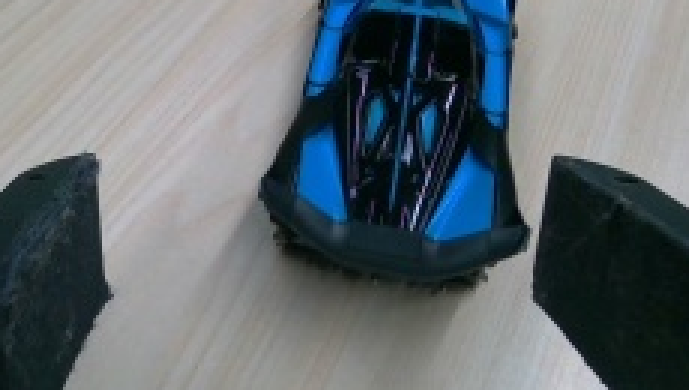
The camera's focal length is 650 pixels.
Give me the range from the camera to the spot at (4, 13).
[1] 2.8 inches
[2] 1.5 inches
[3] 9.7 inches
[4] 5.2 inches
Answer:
[3]
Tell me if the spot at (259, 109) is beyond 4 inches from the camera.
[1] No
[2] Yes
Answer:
[2]
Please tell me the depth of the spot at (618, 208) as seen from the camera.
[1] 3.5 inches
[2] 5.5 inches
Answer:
[1]
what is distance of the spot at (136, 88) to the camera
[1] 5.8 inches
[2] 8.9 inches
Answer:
[2]
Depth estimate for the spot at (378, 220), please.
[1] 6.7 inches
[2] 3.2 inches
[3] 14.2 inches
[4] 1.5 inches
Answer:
[1]
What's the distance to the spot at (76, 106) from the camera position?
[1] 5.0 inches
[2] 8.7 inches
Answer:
[2]
